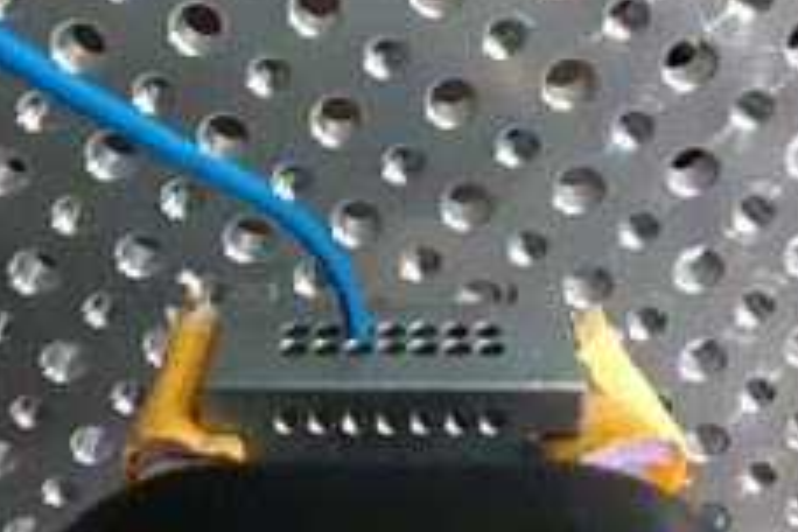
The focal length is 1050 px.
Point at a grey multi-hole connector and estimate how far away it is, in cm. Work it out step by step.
Pixel: (460, 386)
Opposite edges: (204, 381), (582, 381)
Span in pixels = 582 - 204 = 378 px
True span: about 4.0 cm
Depth = focal length * true span / span in pixels = 1050 * 4.0 / 378 = 11.1 cm
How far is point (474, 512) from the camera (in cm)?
7.8
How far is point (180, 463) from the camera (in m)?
0.113
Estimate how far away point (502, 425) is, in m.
0.113
